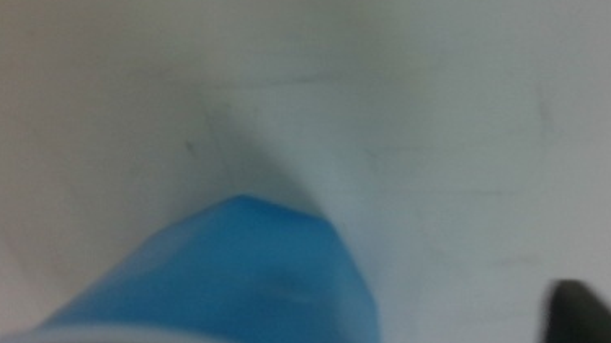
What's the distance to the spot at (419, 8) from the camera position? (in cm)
About 13.1 centimetres
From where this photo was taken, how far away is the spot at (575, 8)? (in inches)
About 5.0 inches
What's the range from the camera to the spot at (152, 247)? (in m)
About 0.144 metres
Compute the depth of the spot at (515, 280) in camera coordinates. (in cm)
About 14.3 centimetres
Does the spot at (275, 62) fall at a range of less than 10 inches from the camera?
Yes
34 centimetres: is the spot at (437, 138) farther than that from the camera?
No
